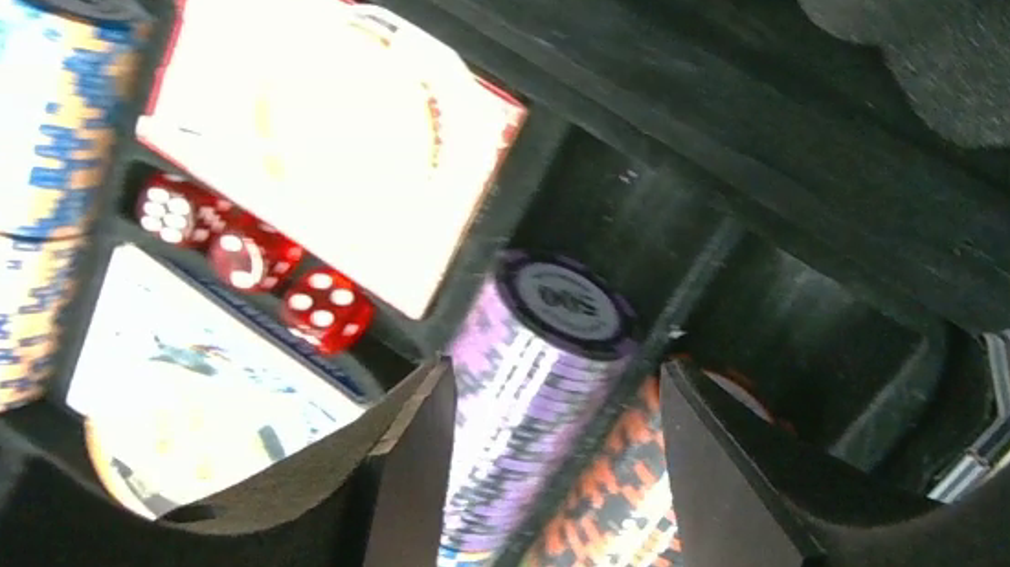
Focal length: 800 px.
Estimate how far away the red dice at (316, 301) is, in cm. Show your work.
True size ≈ 2.3 cm
Edge pixels: (296, 281), (355, 340)
Apparent size = √((355 - 296)² + (340 - 281)²) = 83 px
Distance from the camera = focal length · true size / apparent size = 800 · 2.3 / 83 = 22.2 cm
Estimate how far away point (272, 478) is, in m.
0.082
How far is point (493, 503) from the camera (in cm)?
19.3
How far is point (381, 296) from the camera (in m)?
0.205
